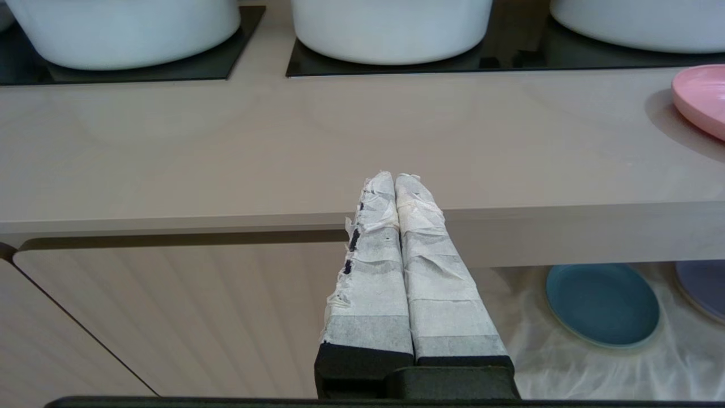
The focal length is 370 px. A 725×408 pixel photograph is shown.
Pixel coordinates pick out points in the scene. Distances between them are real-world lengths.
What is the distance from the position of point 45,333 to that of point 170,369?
16.0cm

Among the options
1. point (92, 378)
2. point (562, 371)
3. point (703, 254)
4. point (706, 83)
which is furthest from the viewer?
point (562, 371)

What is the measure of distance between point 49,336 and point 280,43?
1.755 ft

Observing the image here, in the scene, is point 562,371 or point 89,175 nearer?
point 89,175

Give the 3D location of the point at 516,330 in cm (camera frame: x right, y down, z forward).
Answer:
(29.5, 23.3, 70.4)

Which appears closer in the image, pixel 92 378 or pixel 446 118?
pixel 446 118

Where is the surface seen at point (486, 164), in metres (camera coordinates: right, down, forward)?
(0.125, -0.044, 0.372)

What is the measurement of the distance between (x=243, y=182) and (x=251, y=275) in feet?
0.322

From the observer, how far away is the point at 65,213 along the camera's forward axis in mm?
332

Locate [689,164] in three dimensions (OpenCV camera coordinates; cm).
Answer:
(32.7, -4.4, 36.6)

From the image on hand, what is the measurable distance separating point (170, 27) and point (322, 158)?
33.2 cm

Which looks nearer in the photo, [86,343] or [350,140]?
[350,140]

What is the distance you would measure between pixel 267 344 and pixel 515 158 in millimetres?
379

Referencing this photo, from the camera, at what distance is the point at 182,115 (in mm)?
455

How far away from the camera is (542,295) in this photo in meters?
0.745

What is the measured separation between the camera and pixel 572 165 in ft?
1.206

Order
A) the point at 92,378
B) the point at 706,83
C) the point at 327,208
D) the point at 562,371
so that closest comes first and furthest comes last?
the point at 327,208, the point at 706,83, the point at 92,378, the point at 562,371

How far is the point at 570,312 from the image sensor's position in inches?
28.01

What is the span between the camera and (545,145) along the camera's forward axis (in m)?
0.396

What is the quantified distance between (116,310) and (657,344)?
863 millimetres

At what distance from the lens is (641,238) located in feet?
1.225

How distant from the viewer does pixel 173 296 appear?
15.96 inches

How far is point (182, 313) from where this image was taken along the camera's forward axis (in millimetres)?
429
